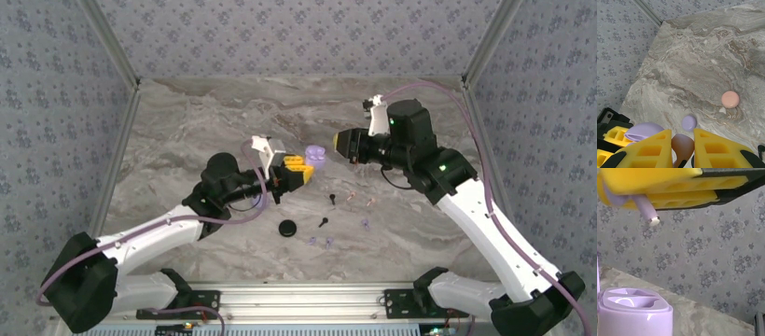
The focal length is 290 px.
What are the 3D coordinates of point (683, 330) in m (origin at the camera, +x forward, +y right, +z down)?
(0.566, 0.003, 0.149)

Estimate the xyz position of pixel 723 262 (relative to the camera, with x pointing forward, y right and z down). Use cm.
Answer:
(68.5, 9.2, 2.4)

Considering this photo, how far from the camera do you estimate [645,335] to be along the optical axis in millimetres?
71

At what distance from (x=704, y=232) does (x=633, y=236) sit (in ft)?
0.55

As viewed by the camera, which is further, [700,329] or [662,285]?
[662,285]

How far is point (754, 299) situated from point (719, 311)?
8.6 cm

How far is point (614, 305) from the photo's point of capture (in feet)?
0.24

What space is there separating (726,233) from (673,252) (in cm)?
12.6

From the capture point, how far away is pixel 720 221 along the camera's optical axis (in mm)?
656

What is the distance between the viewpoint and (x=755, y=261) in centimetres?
67.2

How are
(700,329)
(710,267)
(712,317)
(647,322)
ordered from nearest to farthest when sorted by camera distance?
1. (647,322)
2. (700,329)
3. (712,317)
4. (710,267)

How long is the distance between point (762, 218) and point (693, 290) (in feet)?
0.73

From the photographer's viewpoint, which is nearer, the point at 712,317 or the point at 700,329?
the point at 700,329

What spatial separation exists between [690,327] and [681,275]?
16.1cm

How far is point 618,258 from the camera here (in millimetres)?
730

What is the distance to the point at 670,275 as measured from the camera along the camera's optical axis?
2.355 ft

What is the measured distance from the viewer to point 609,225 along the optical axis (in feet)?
2.32

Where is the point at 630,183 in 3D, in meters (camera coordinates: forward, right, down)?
(0.107, -0.019, -0.025)

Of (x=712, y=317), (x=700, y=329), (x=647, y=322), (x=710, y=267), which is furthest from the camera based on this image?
(x=710, y=267)

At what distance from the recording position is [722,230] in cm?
66.1

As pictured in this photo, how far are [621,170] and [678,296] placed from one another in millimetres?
577

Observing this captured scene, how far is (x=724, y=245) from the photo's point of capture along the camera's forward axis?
67.2cm
